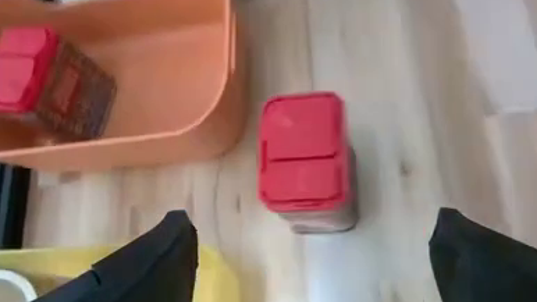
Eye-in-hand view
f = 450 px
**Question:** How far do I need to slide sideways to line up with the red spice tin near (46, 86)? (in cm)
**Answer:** 16.5 centimetres left

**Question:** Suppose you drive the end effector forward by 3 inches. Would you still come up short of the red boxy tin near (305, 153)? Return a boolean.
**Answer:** True

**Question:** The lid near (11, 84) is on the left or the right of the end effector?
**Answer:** Left

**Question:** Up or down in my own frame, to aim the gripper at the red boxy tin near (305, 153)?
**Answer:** Down

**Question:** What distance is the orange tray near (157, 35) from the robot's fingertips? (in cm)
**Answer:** 32.0 centimetres

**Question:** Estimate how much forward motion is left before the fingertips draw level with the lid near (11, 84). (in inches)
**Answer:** 8.0 inches

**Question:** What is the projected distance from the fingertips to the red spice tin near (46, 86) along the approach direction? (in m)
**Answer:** 0.209 metres

